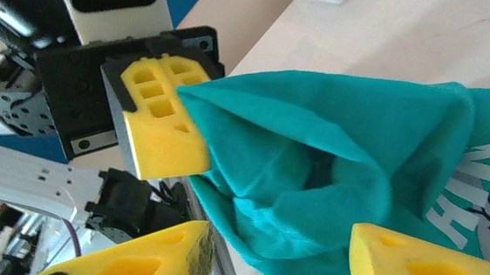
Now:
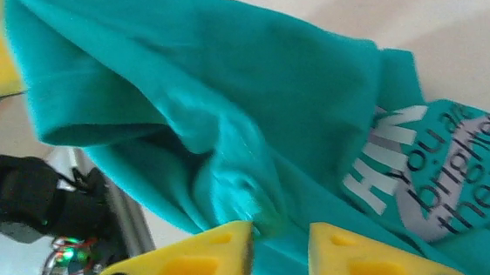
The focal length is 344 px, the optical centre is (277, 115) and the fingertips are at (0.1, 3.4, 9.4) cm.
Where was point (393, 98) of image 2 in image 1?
[476, 135]
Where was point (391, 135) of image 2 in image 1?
[472, 171]
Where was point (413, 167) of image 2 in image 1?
out of view
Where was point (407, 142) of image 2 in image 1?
[488, 178]
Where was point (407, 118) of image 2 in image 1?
[488, 155]
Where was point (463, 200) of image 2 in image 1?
out of view
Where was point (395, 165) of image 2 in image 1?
[476, 201]
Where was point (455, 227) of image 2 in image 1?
out of view
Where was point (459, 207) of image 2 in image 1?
out of view
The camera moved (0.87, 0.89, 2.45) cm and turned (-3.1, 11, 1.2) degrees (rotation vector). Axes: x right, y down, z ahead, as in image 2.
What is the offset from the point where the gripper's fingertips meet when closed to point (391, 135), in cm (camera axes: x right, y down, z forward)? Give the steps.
Same point in image 1: (472, 171)
Lens distortion: small
Corrected for the turn = (472, 171) rotated by (3.1, -11, -1.2) degrees = (392, 145)
Disparity in y = 145 - 135 = 10 px
Pixels from centre = 145 - 115 = 30 px
Depth = (focal length * move down - pixels from centre * move ahead) / disparity = (344 * 0.89 - 30 * 2.45) / 10 = (306.16 - 73.5) / 10 = 232.66 / 10 = 23.3 cm
Right of the camera = (x - centre x) * depth / focal length = (391 - 277) * 23.3 / 344 = 7.7 cm
Down from the camera = (y - centre y) * depth / focal length = (135 - 115) * 23.3 / 344 = 1.4 cm
Offset = (right, down, depth) - fingertips = (7.7, 1.4, 23.3) - (0.1, 3.4, 9.4) = (7.6, -2.0, 13.9) cm
Would the fingertips close on that exact spot? no
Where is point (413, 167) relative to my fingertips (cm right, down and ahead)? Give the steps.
Same point in image 1: out of view, so can't triangulate
Depth by eye ≈ 21.8 cm
Right of the camera = (x - centre x) * depth / focal length = (413 - 277) * 21.8 / 344 = 8.6 cm
Down from the camera = (y - centre y) * depth / focal length = (167 - 115) * 21.8 / 344 = 3.3 cm
Offset = (right, down, depth) - fingertips = (8.6, 3.3, 21.8) - (0.1, 3.4, 9.4) = (8.5, -0.1, 12.4) cm
Would the fingertips close on that exact spot? no
